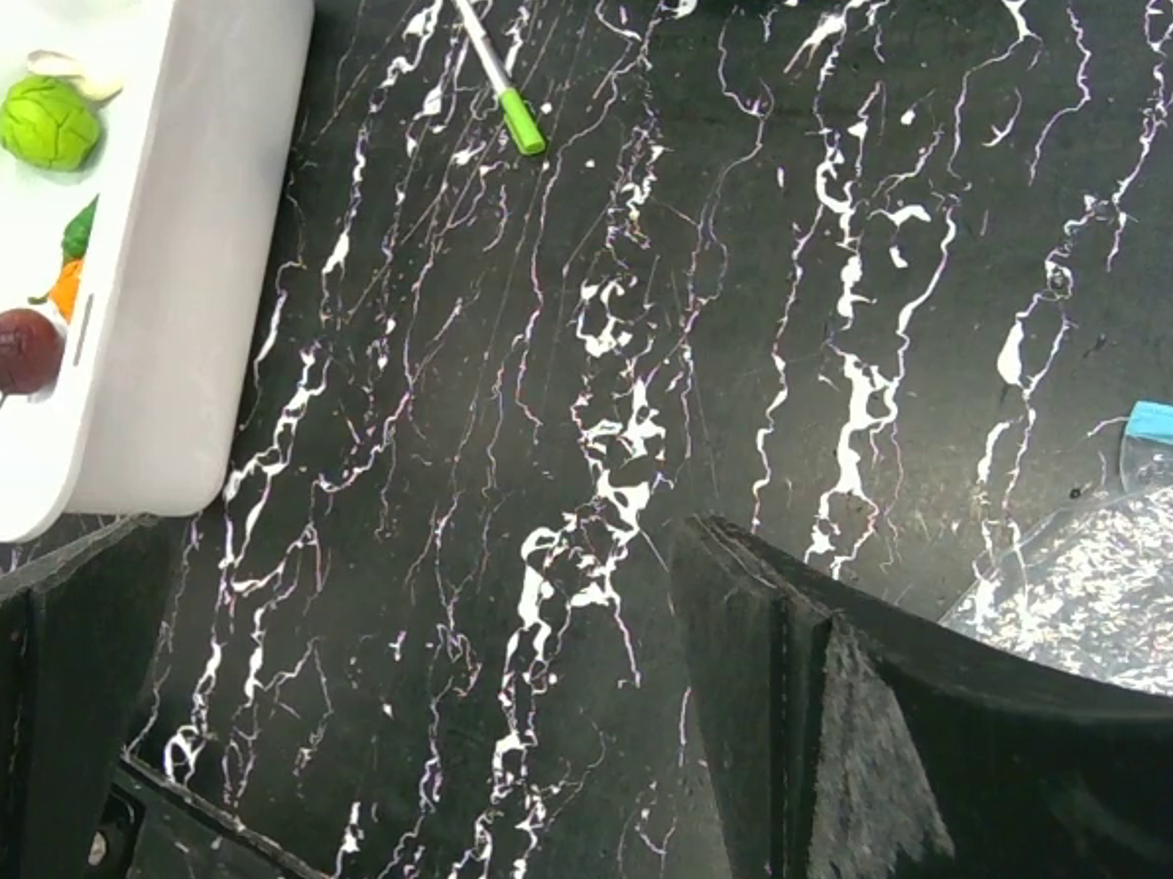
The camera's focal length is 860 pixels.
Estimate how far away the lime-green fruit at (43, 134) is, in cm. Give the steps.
True size ≈ 6.5 cm
Edges: (30, 162), (68, 85)
Size in the image = √((68 - 30)² + (162 - 85)²) = 86 px
Distance from the camera = focal length × true size / size in the image = 860 × 6.5 / 86 = 65.0 cm
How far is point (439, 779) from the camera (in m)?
0.437
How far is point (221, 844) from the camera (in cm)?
49.4
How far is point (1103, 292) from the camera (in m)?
0.339
